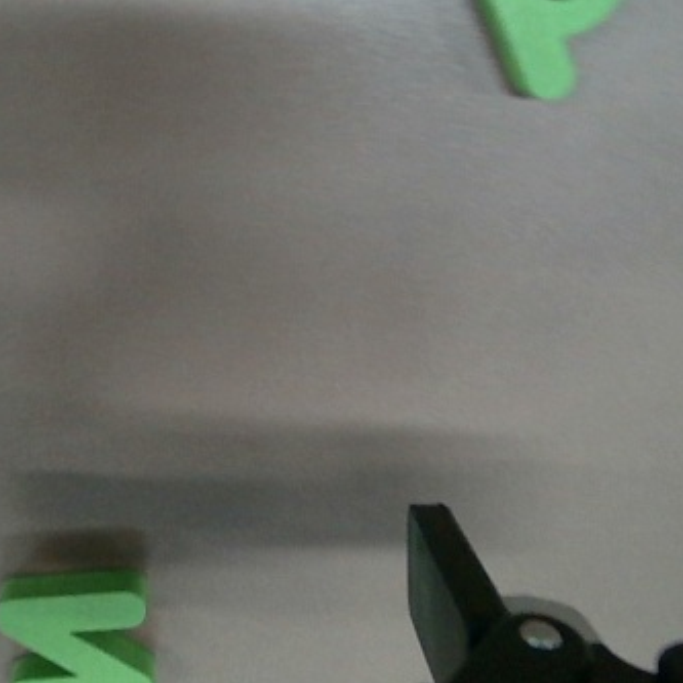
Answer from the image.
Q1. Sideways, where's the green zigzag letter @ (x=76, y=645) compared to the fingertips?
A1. Just about 21 mm left.

